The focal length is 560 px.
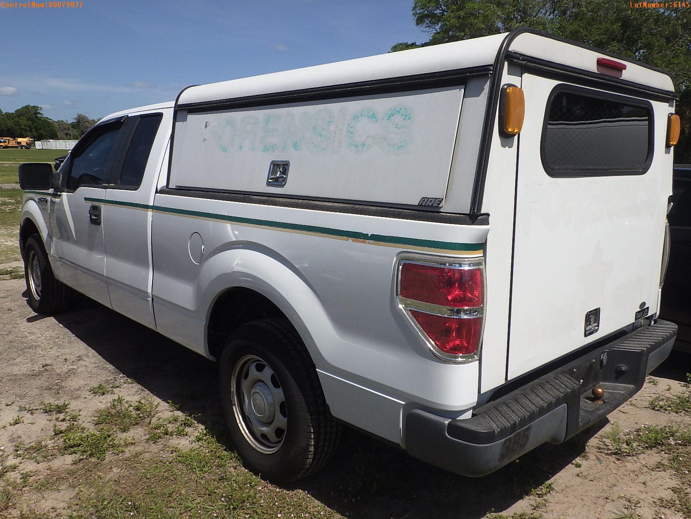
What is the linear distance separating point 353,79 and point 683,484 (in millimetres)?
2694

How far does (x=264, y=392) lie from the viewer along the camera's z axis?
3.00 m

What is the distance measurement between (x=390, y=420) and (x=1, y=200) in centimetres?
1849

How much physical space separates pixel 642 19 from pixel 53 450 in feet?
65.1

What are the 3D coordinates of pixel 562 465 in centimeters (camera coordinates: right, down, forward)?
(123, 117, 321)

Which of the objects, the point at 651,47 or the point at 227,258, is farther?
the point at 651,47

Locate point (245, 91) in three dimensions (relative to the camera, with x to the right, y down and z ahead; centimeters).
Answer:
(-54, -91, 308)

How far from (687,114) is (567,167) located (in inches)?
815

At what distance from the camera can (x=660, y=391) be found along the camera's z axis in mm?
4094

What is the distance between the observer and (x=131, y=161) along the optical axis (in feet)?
13.3

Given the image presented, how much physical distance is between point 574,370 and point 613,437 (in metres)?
1.11

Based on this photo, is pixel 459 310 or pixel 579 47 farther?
pixel 579 47

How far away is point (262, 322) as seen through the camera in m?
2.90

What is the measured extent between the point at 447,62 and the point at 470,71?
0.11 metres

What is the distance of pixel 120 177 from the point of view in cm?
412

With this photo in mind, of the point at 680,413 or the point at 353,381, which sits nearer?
the point at 353,381

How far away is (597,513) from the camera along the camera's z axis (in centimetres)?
279

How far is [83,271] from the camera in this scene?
4.66 metres

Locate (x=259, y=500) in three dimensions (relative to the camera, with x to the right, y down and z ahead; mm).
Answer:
(-444, 1237, 2902)

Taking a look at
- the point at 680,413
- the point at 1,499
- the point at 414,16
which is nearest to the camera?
the point at 1,499

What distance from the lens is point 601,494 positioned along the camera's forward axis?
2.94 m

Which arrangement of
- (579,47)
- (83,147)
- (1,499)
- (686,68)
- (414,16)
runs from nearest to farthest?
1. (579,47)
2. (1,499)
3. (83,147)
4. (686,68)
5. (414,16)

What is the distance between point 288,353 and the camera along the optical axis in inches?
107
